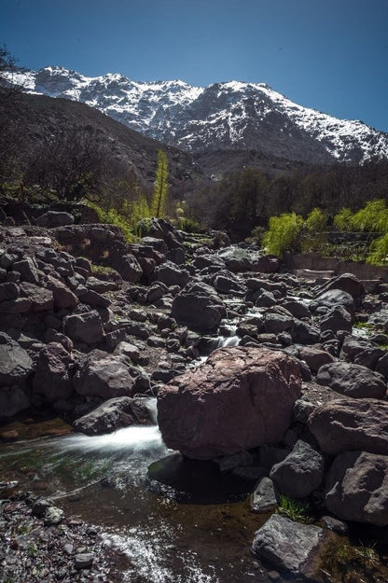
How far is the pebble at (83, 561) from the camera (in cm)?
354.7
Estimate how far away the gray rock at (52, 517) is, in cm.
411.7
